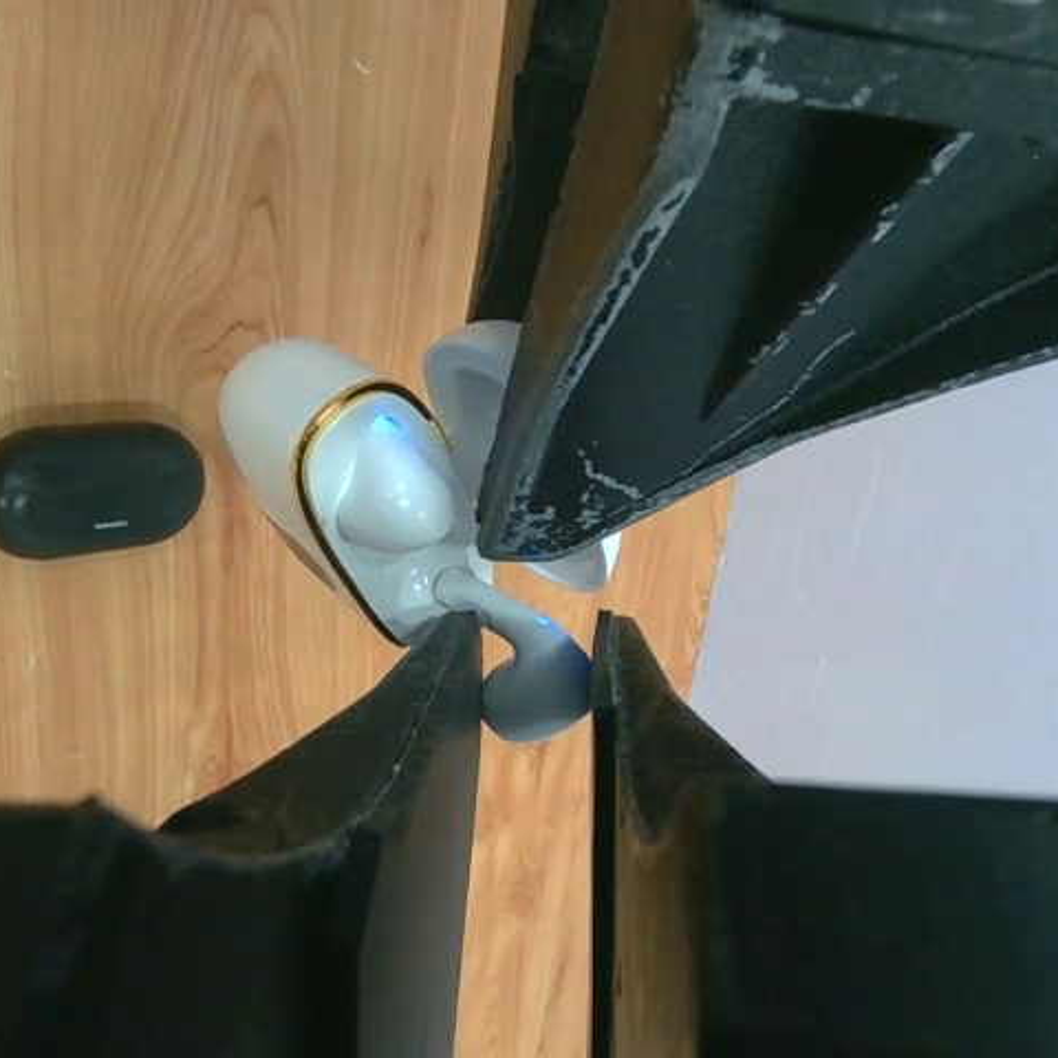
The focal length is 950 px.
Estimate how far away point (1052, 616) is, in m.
0.474
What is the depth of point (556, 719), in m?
0.135
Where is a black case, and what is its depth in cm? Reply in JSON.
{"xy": [87, 488], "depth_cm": 27.3}
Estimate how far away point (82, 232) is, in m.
0.270
